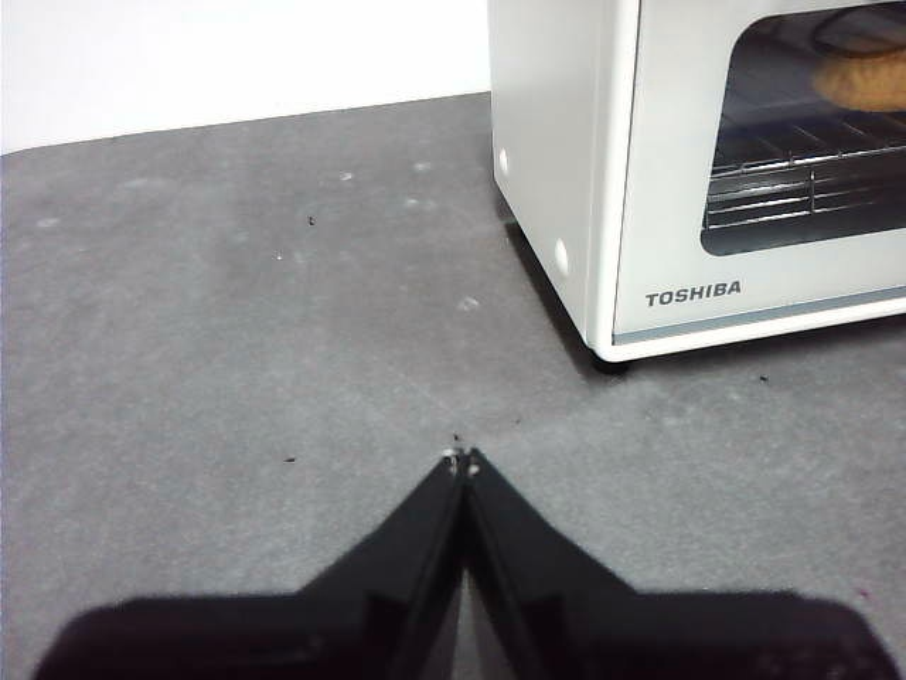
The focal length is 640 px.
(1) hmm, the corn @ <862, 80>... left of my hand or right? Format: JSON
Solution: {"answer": "right"}
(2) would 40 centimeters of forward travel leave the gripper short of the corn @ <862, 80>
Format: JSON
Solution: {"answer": false}
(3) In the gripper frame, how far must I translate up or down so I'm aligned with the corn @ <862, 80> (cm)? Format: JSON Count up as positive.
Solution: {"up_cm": 7.8}
